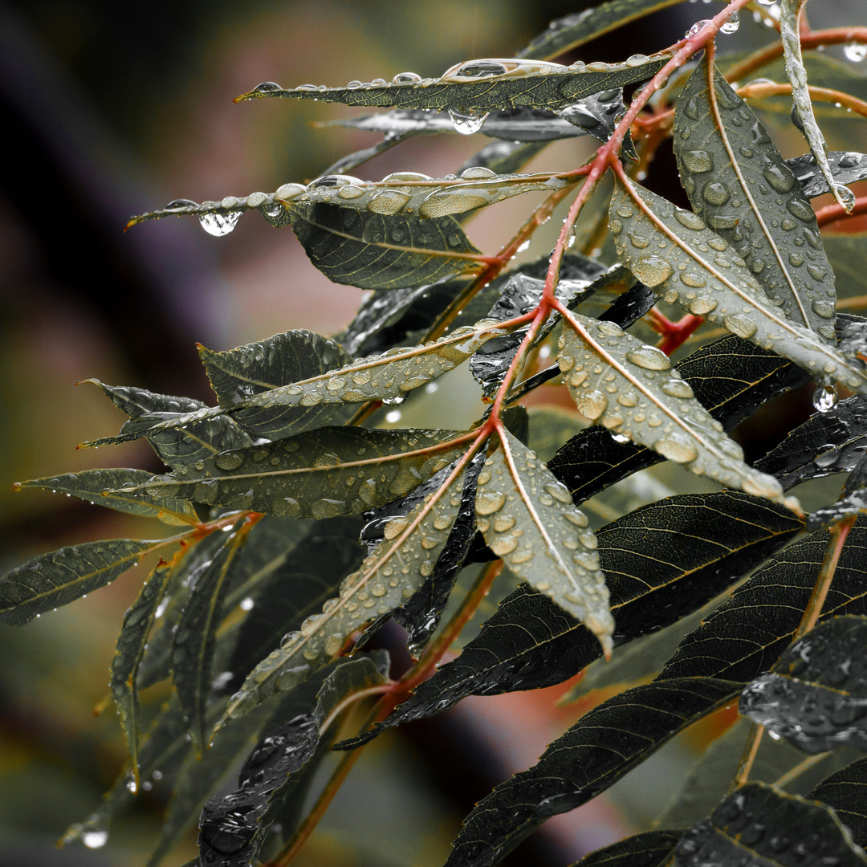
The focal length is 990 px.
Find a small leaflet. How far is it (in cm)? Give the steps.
Location: (754, 198)
Edges: (689, 79), (834, 344)
Span in the image = sqrt((834 - 689)^2 + (344 - 79)^2) = 302 px
Real span: about 4.1 cm
Distance from the camera = focal length * real span / span in the image = 990 * 4.1 / 302 = 13.4 cm
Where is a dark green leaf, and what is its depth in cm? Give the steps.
Location: (632, 588)
Edges: (380, 726), (775, 505)
Span in the image = sqrt((775 - 380)^2 + (726 - 505)^2) = 453 px
Real span: about 6.1 cm
Distance from the camera = focal length * real span / span in the image = 990 * 6.1 / 453 = 13.3 cm
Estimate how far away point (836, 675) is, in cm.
10.8
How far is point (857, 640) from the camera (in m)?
0.109
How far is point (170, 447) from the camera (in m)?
0.142
